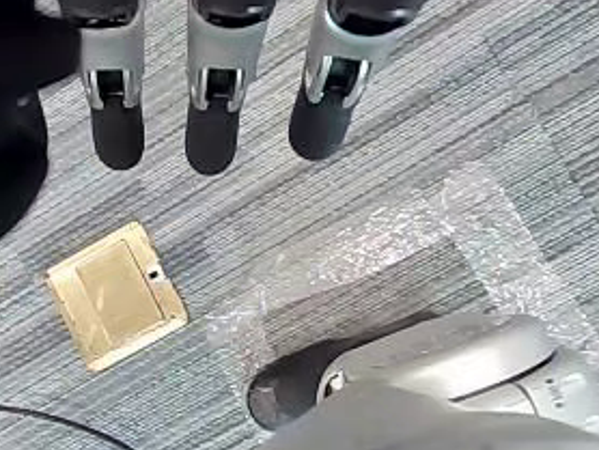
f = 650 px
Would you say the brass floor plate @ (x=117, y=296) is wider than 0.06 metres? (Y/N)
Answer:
Y
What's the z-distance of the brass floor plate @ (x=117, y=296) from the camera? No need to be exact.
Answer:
Roughly 0.63 metres
